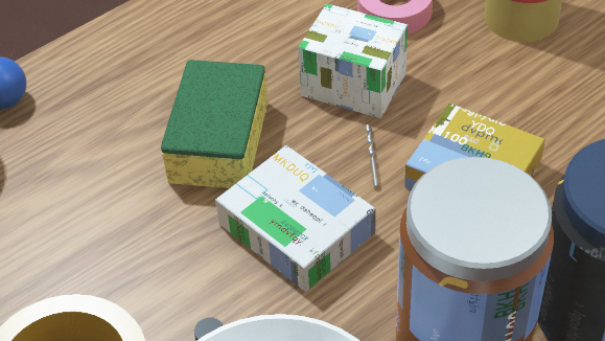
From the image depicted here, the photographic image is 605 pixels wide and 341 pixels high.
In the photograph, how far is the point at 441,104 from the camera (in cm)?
86.2

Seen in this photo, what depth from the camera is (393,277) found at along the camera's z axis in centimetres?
75.6

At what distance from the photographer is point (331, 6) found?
0.863m

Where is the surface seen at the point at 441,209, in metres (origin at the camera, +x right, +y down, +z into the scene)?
(0.074, 0.021, 0.599)

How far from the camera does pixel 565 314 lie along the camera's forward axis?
0.679 metres

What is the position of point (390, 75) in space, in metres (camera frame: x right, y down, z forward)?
(0.065, -0.070, 0.842)

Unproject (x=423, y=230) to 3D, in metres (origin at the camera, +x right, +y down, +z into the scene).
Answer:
(0.063, 0.031, 0.590)

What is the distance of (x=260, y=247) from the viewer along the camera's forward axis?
0.763 m

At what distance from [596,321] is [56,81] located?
1.520 ft

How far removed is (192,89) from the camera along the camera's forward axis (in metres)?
0.827

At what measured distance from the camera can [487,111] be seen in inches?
33.64

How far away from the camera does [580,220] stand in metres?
0.624

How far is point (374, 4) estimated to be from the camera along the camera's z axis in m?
0.912
